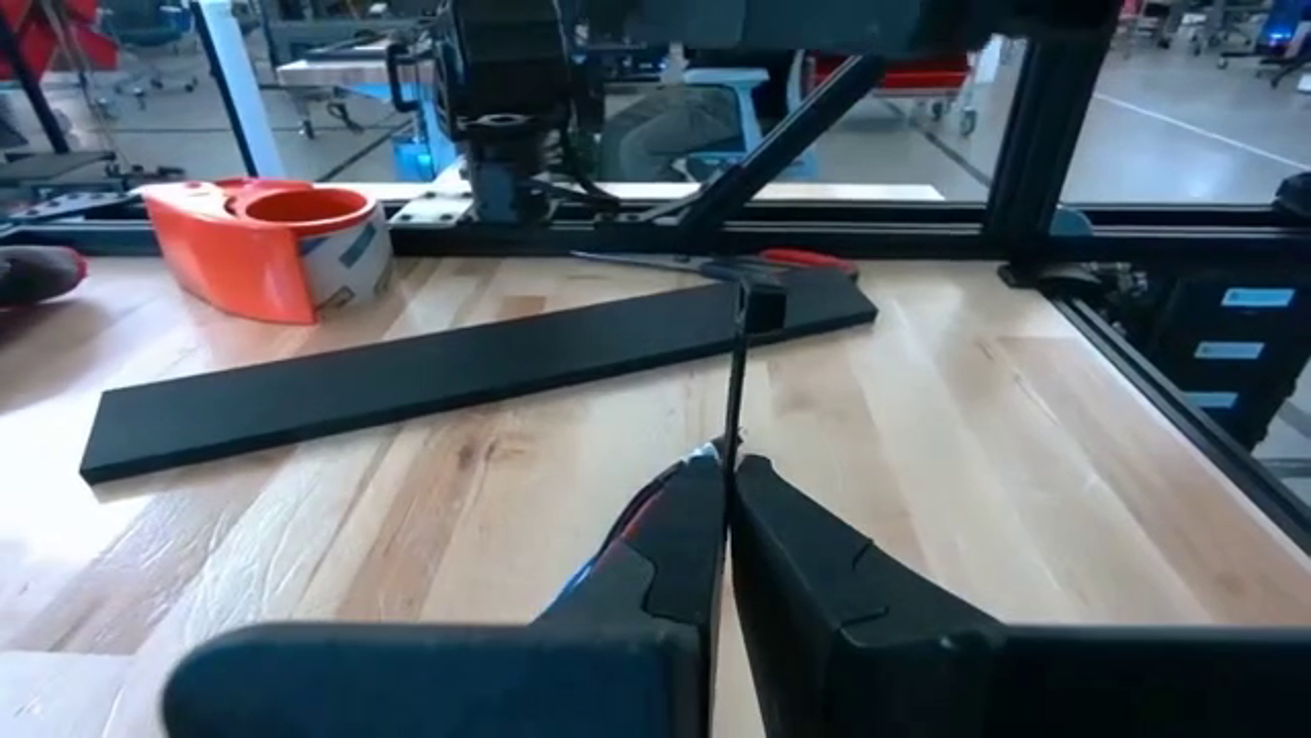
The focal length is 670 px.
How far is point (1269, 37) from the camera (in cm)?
395.0
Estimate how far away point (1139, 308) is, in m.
0.470
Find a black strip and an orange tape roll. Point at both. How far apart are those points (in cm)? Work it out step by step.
Black strip: at (472, 370), depth ≈ 33.0 cm
Orange tape roll: at (277, 242), depth ≈ 37.7 cm
Difference in the image plane ≈ 14.5 cm
Depth difference = 37.7 - 33.0 = 4.7 cm
Total distance = √(difference in the image plane² + depth difference²) = √(14.5² + 4.7²) = 15.2 cm
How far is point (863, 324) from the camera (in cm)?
38.9
